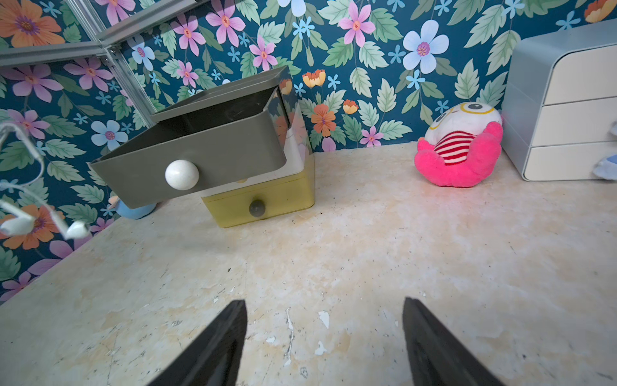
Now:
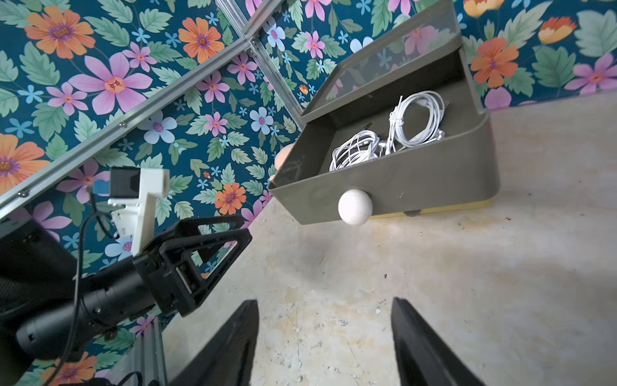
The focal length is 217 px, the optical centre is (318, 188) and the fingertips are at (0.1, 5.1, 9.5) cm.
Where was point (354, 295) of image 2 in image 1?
[195, 294]
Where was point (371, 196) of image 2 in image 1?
[198, 167]
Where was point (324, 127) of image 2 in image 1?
[177, 132]
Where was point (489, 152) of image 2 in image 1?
[272, 132]
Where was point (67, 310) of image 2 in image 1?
out of view
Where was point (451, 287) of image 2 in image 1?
[279, 263]
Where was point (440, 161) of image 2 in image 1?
[243, 136]
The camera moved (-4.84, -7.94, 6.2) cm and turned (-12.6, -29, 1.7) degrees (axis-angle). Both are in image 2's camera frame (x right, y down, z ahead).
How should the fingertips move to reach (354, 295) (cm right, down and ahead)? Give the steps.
In image 1: (195, 294)
Lens distortion: small
With the camera's turn undone = (195, 294) rotated by (12.6, 29, -1.7) degrees = (322, 232)
Disparity in y = 232 - 295 = -63 px
Pixels from centre = 232 - 188 = 44 px
Depth = (focal length × move down - pixels from centre × move ahead) / disparity = (217 × (-7.94) - 44 × 6.2) / (-63) = (-1722.98 - 272.8) / (-63) = -1995.78 / (-63) = 31.7 cm
Right of the camera ≈ 5.3 cm
Down from the camera ≈ 14.6 cm
Offset = (right, down, depth) - fingertips = (5.3, 14.6, 31.7) - (0.1, 5.1, 9.5) = (5.2, 9.5, 22.2) cm
Between the fingers? no
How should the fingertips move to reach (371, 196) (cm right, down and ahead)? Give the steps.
In image 1: (198, 167)
Lens distortion: small
With the camera's turn undone = (198, 167) rotated by (12.6, 29, -1.7) degrees = (315, 124)
Disparity in y = 124 - 196 = -72 px
Pixels from centre = 124 - 188 = -64 px
Depth = (focal length × move down - pixels from centre × move ahead) / disparity = (217 × (-7.94) - (-64) × 6.2) / (-72) = (-1722.98 - (-396.8)) / (-72) = -1326.18 / (-72) = 18.4 cm
Right of the camera = (x - centre x) × depth / focal length = (371 - 318) × 18.4 / 217 = 4.5 cm
Down from the camera = (y - centre y) × depth / focal length = (196 - 188) × 18.4 / 217 = 0.7 cm
Offset = (right, down, depth) - fingertips = (4.5, 0.7, 18.4) - (0.1, 5.1, 9.5) = (4.4, -4.4, 8.9) cm
Between the fingers? no
